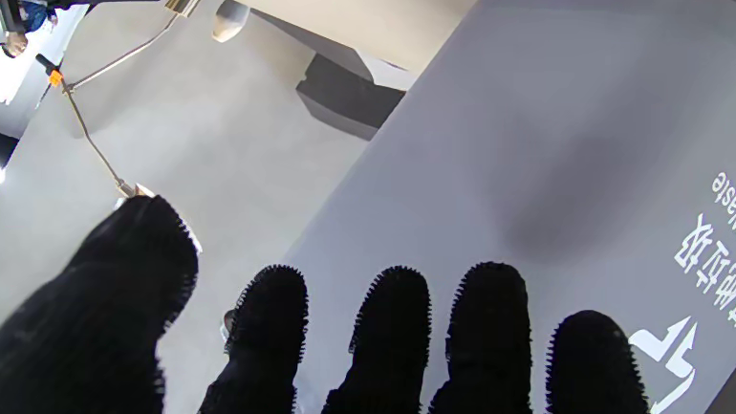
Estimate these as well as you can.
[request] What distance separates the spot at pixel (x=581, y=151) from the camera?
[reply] 217 mm
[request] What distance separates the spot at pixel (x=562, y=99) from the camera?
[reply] 232 mm
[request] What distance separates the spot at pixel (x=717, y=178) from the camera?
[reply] 219 mm
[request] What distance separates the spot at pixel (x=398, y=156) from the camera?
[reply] 288 mm
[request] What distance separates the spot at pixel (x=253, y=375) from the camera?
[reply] 125 mm
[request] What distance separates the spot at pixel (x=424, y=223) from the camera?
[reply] 255 mm
